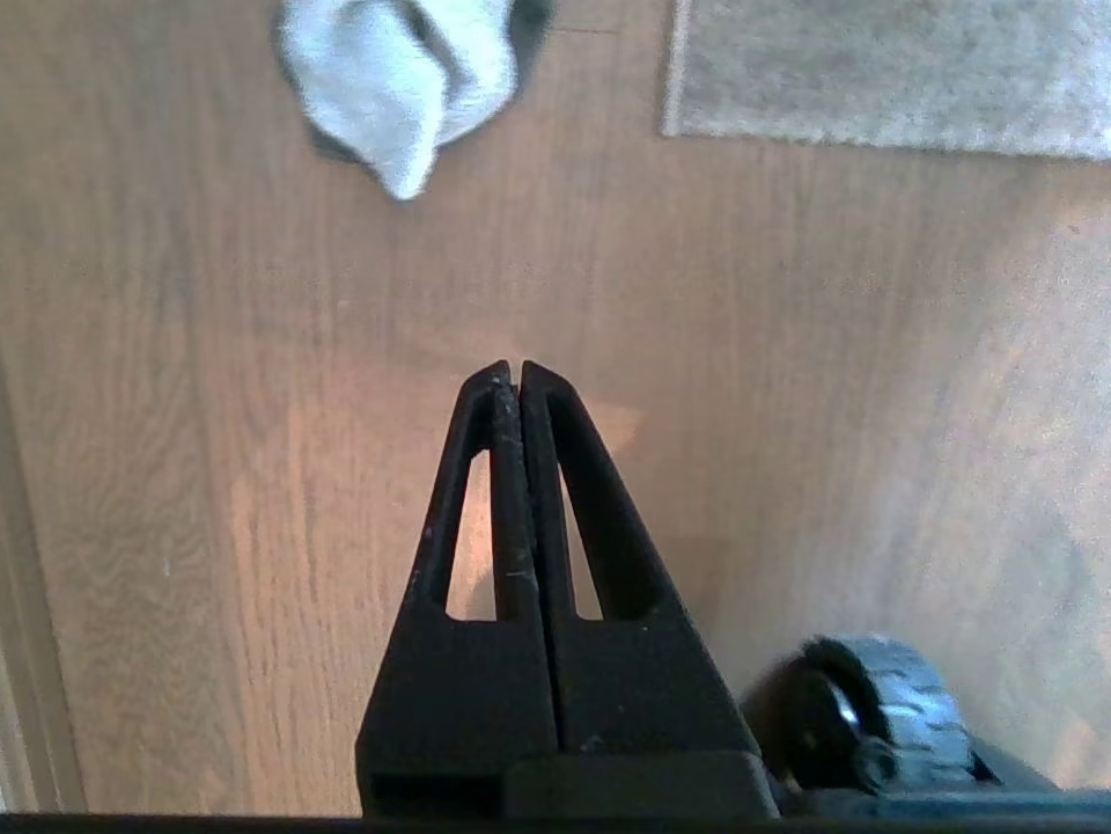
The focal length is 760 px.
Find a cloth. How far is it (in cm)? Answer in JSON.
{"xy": [403, 80], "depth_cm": 36.3}
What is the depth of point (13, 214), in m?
0.436
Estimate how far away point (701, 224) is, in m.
0.465
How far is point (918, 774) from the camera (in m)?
0.468
